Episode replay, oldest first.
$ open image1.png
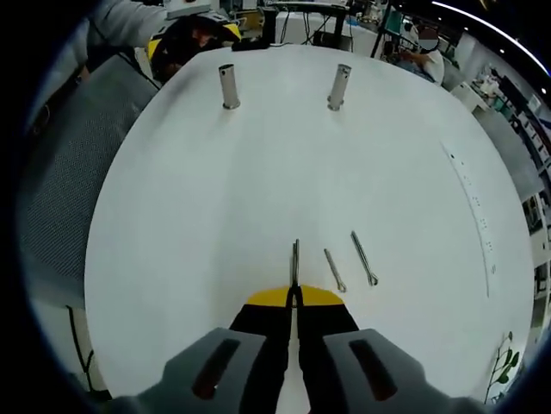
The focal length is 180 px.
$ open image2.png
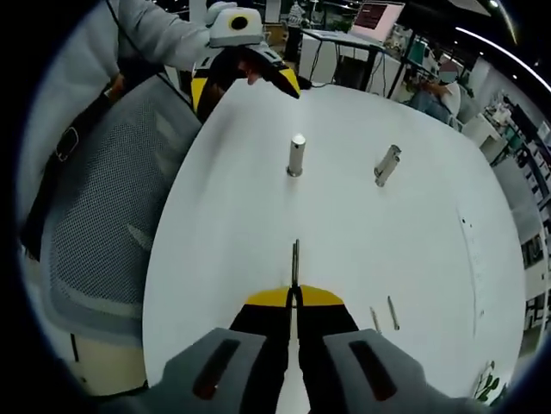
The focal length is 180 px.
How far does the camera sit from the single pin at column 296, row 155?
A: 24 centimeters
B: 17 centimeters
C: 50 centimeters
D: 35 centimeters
A: 24 centimeters
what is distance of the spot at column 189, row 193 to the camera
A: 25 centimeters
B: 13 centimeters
A: 25 centimeters
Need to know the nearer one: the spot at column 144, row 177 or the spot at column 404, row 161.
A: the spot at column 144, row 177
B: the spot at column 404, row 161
A: the spot at column 144, row 177
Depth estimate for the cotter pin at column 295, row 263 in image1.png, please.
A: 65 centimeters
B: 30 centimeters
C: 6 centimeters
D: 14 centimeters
D: 14 centimeters
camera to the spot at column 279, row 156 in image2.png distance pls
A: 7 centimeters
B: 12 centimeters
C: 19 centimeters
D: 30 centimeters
D: 30 centimeters
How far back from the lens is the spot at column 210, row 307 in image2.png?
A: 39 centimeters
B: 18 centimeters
B: 18 centimeters
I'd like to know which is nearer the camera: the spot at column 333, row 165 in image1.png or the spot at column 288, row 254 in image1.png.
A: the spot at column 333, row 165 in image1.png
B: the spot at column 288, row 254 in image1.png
B: the spot at column 288, row 254 in image1.png
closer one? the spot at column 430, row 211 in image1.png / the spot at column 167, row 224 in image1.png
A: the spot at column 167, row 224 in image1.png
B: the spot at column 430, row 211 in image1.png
A: the spot at column 167, row 224 in image1.png
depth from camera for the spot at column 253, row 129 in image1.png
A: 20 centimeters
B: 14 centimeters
A: 20 centimeters
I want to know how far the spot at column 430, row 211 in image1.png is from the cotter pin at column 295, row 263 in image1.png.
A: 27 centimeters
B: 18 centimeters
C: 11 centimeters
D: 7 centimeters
B: 18 centimeters
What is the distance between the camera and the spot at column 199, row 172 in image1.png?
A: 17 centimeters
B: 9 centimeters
A: 17 centimeters
